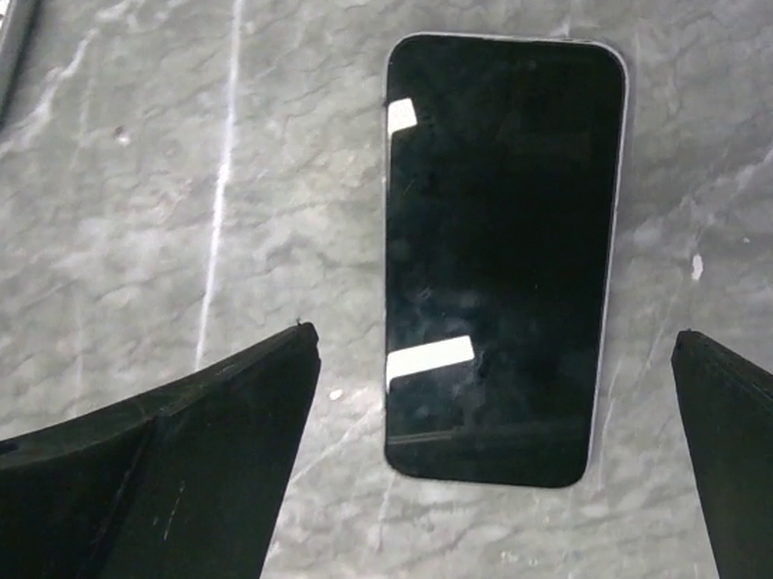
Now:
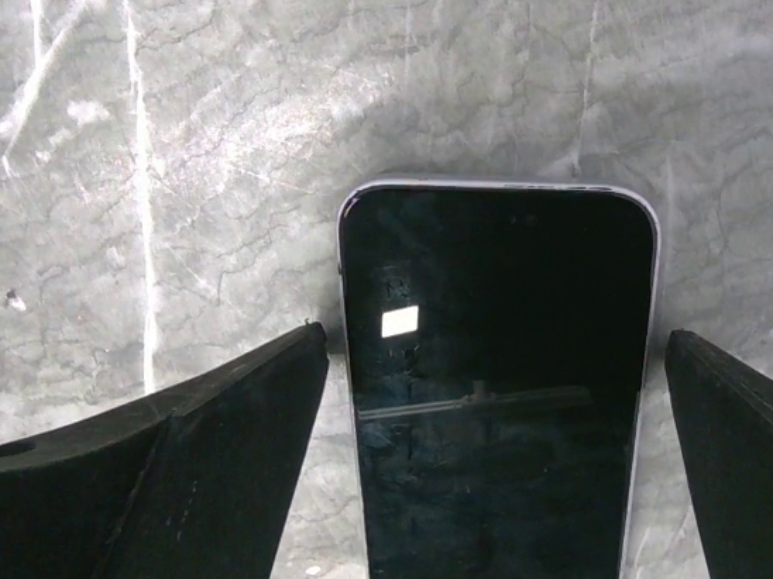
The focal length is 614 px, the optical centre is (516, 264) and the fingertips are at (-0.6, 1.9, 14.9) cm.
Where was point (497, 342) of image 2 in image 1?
[501, 169]
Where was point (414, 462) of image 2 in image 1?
[430, 276]
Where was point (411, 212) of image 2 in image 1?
[441, 57]
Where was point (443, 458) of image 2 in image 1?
[454, 274]
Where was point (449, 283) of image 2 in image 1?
[467, 115]
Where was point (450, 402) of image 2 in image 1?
[462, 220]
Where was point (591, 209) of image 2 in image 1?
[579, 59]
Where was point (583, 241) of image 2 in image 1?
[571, 85]
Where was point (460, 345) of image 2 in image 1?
[472, 170]
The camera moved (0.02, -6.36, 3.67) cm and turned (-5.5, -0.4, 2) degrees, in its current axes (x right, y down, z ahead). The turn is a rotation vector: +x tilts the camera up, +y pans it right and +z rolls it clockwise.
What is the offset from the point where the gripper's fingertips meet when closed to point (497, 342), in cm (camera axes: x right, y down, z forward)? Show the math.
Match in image 1: (501, 169)
Lens distortion: small
Corrected for the turn = (501, 169) rotated by (5.5, 0.4, -2) degrees = (501, 108)
Disparity in y = 108 - 342 = -234 px
Pixels from centre = 108 - 264 = -156 px
Depth = (focal length × move down - pixels from centre × move ahead) / disparity = (614 × (-6.36) - (-156) × 3.67) / (-234) = (-3905.04 - (-572.52)) / (-234) = -3332.52 / (-234) = 14.2 cm
Right of the camera = (x - centre x) × depth / focal length = (497 - 516) × 14.2 / 614 = -0.4 cm
Down from the camera = (y - centre y) × depth / focal length = (342 - 264) × 14.2 / 614 = 1.8 cm
Offset = (right, down, depth) - fingertips = (-0.4, 1.8, 14.2) - (-0.6, 1.9, 14.9) = (0.2, -0.1, -0.7) cm
Is that point where the fingertips would close? yes
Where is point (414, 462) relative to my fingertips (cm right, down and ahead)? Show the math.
Match in image 1: (430, 276)
Lens distortion: small
Corrected for the turn = (430, 276) rotated by (5.5, 0.4, -2) degrees = (434, 220)
Disparity in y = 220 - 462 = -242 px
Pixels from centre = 220 - 264 = -44 px
Depth = (focal length × move down - pixels from centre × move ahead) / disparity = (614 × (-6.36) - (-44) × 3.67) / (-242) = (-3905.04 - (-161.48)) / (-242) = -3743.56 / (-242) = 15.5 cm
Right of the camera = (x - centre x) × depth / focal length = (414 - 516) × 15.5 / 614 = -2.6 cm
Down from the camera = (y - centre y) × depth / focal length = (462 - 264) × 15.5 / 614 = 5.0 cm
Offset = (right, down, depth) - fingertips = (-2.6, 5.0, 15.5) - (-0.6, 1.9, 14.9) = (-2.0, 3.1, 0.6) cm
Is that point where the fingertips would close? no
